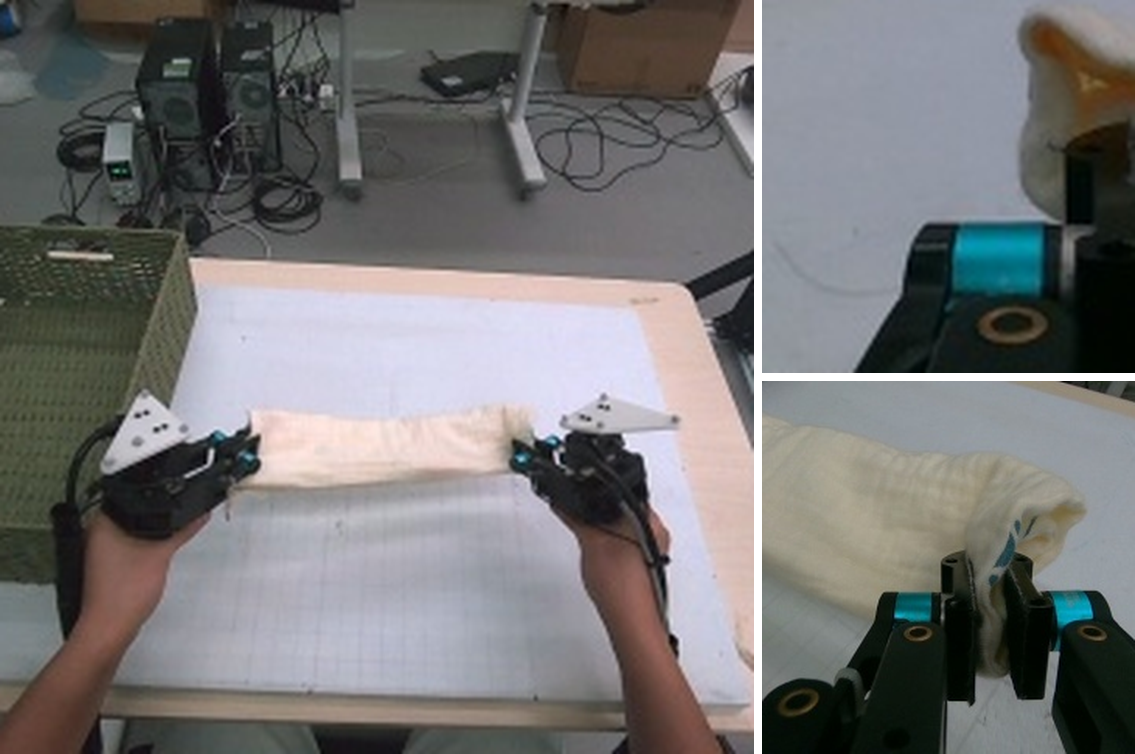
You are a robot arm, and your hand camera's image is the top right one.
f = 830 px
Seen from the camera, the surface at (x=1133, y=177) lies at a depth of 3.7 in.
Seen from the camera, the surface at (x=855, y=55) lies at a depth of 13.5 in.
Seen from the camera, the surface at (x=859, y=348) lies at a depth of 9.5 in.
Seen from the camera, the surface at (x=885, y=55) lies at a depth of 13.5 in.
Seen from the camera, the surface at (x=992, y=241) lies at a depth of 3.4 in.
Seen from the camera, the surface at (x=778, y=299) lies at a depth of 10.1 in.
